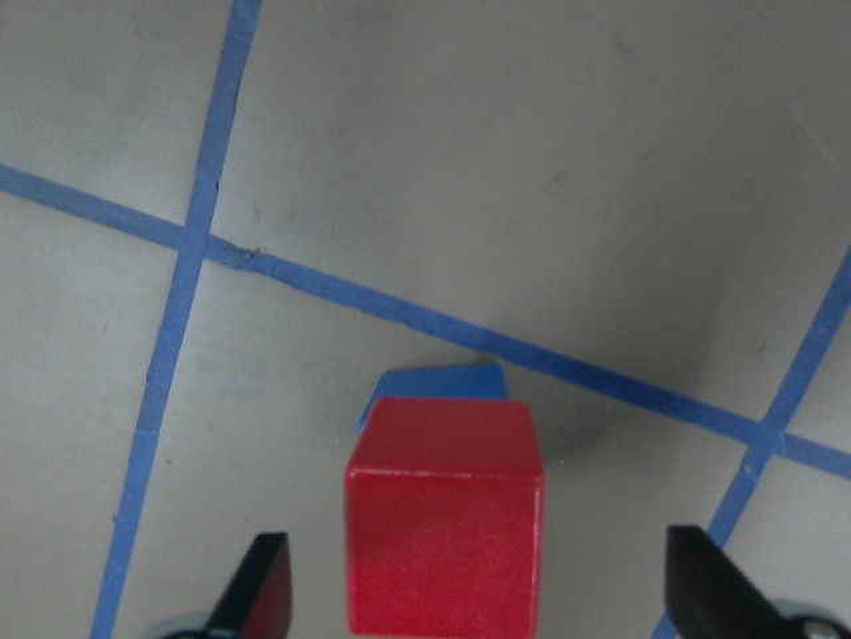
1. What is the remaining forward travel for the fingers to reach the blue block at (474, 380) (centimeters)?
7.1
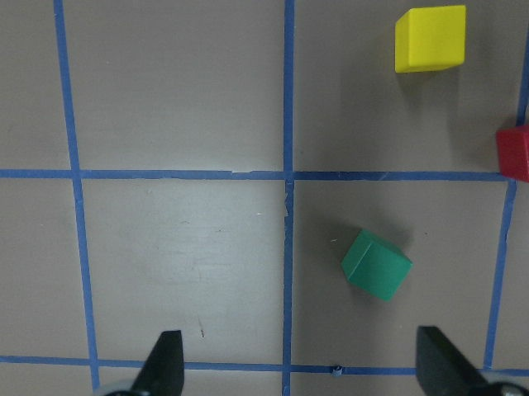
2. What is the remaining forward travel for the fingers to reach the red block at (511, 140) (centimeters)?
23.2
